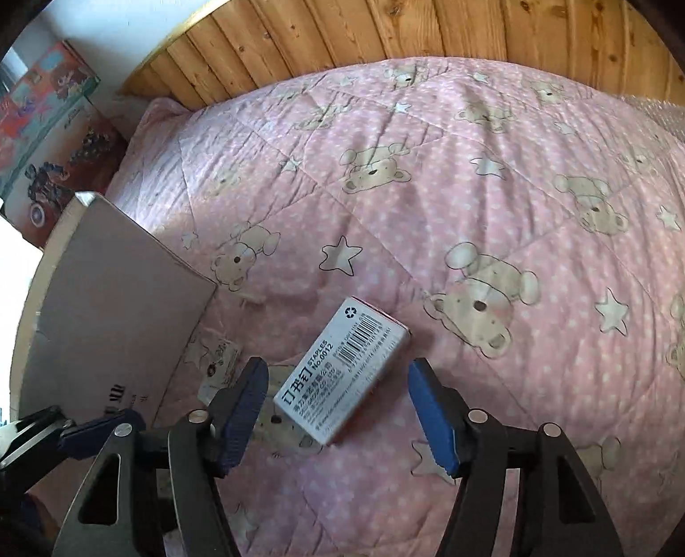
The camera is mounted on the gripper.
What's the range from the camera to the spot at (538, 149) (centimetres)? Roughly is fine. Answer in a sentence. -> From the lens, the spot at (538, 149) is about 16cm away.
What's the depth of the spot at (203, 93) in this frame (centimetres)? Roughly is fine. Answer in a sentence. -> Relative to the camera, the spot at (203, 93) sits at a depth of 48cm.
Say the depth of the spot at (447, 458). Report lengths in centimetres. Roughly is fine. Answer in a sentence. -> Measured from the camera, the spot at (447, 458) is 6cm away.
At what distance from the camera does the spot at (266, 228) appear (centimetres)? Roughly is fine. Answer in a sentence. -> The spot at (266, 228) lies at roughly 21cm from the camera.
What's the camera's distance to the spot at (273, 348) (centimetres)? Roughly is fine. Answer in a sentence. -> Looking through the camera, the spot at (273, 348) is about 16cm away.
